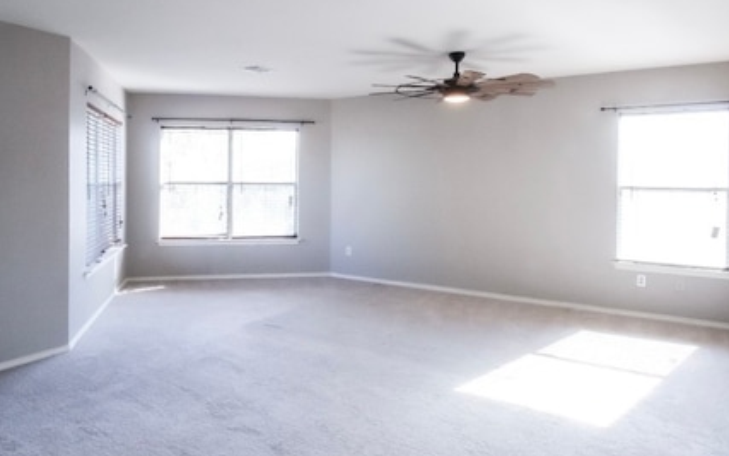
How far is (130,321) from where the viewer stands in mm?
5223

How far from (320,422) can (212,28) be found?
2887mm

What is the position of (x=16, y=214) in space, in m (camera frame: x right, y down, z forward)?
(-2.45, -0.10, 3.90)

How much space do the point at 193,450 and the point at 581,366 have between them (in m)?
2.85

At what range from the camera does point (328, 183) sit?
317 inches

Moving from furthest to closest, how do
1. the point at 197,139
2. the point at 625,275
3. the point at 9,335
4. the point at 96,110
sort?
the point at 197,139 > the point at 625,275 > the point at 96,110 > the point at 9,335

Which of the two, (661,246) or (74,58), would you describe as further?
(661,246)

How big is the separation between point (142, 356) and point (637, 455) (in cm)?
322

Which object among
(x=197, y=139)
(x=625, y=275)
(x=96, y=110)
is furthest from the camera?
(x=197, y=139)

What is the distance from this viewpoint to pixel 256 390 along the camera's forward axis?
358 cm

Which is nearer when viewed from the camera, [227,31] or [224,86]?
[227,31]

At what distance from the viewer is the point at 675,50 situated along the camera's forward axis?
5.26 m

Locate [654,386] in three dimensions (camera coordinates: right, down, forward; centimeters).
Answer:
(183, 102, 394)

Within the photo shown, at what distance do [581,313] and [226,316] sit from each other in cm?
355

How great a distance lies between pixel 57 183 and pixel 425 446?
3216mm

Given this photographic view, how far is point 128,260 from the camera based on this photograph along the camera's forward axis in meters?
7.35

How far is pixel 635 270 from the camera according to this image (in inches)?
242

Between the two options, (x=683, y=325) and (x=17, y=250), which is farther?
(x=683, y=325)

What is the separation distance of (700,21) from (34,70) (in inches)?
184

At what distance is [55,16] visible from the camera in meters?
3.77

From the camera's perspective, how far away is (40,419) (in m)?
2.98

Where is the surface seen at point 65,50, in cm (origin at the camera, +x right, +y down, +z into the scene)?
(-224, -133, 424)

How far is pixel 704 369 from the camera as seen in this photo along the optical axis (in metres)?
4.36
